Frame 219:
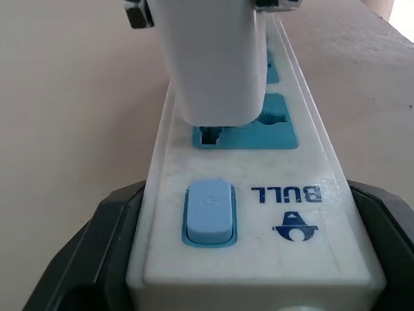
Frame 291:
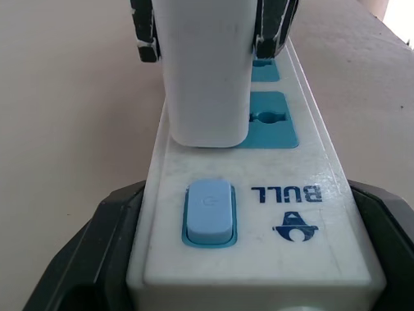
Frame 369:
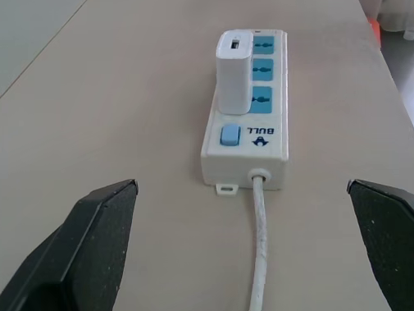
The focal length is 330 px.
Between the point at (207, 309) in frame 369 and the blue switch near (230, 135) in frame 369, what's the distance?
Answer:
0.110 m
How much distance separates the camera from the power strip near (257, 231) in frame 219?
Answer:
0.079 m
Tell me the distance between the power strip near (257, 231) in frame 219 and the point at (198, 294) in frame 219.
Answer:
0.020 m
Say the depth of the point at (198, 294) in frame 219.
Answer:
0.071 m
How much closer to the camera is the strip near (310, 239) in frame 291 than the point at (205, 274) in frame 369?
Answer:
0.117 m
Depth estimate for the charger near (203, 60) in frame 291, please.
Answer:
0.080 m
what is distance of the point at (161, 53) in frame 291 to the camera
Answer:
0.084 m
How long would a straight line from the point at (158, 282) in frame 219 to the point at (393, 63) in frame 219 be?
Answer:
0.215 m
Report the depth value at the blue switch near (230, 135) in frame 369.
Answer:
0.220 m
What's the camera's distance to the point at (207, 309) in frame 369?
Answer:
0.180 m
